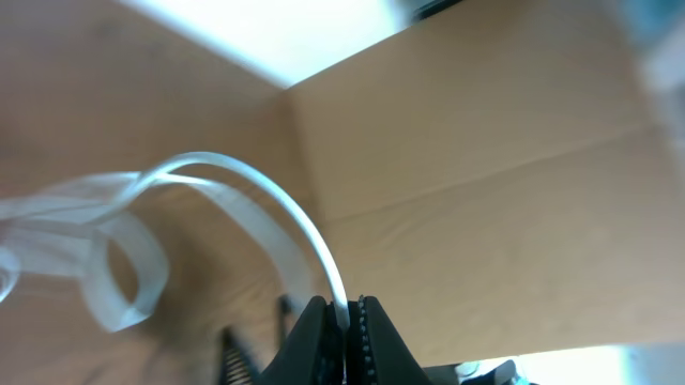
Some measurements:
**So which is further, the spot at pixel x=369, y=217 or the spot at pixel x=87, y=149? Answer in JSON.**
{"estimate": "spot at pixel x=369, y=217"}

**Which is farther away in this picture, the spot at pixel x=186, y=215 or the spot at pixel x=482, y=175? Answer in JSON.**
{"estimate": "spot at pixel x=482, y=175"}

**depth of the spot at pixel x=152, y=113
Report lengths in millimetres. Answer in JSON.**
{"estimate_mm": 531}

**How far away does the spot at pixel x=610, y=152 sit from the point where this was shot (millimetres)? Answer in JSON.**
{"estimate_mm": 694}

